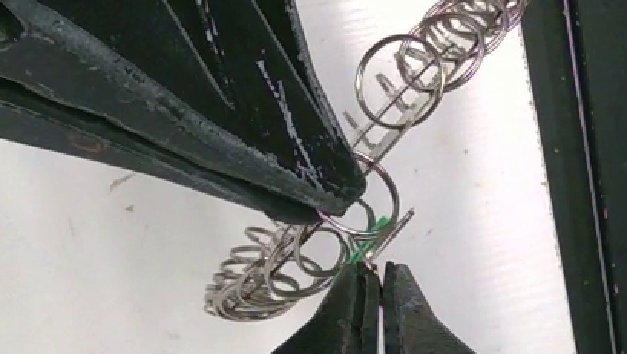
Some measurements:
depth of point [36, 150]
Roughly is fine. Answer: 0.40 m
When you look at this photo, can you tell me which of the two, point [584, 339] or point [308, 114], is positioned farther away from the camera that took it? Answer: point [584, 339]
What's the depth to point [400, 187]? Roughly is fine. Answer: 0.37 m
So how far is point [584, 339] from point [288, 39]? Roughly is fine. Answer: 0.31 m
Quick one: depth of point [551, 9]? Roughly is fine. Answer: 0.35 m
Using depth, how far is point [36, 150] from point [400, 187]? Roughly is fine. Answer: 0.21 m
